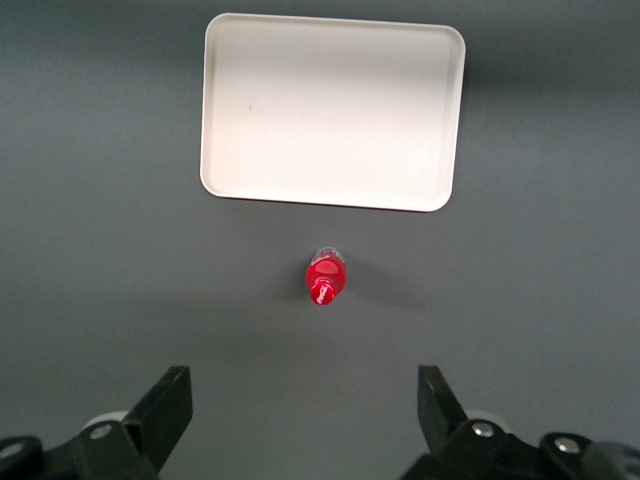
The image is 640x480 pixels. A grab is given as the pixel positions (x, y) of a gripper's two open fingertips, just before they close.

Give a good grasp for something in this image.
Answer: [[306, 261], [338, 310]]

